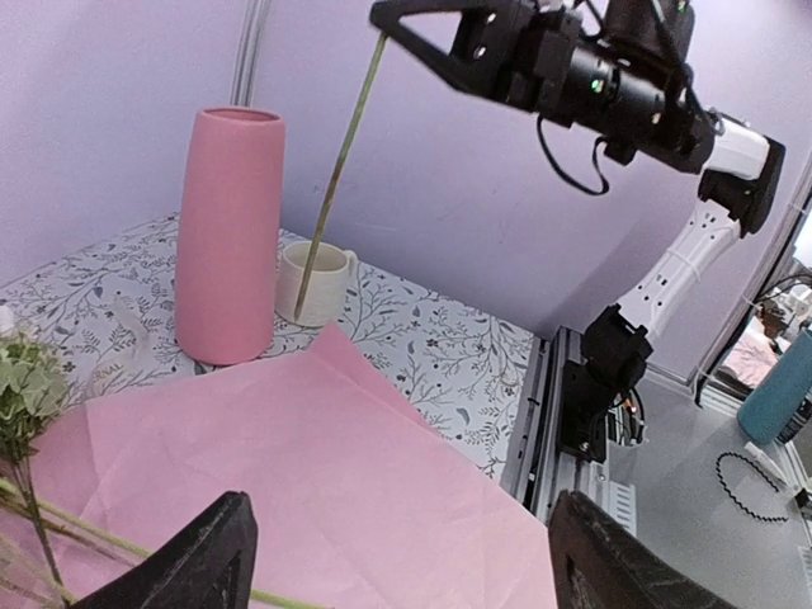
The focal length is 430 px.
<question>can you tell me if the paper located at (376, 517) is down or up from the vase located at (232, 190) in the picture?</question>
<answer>down</answer>
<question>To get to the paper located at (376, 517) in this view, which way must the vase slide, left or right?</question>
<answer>right</answer>
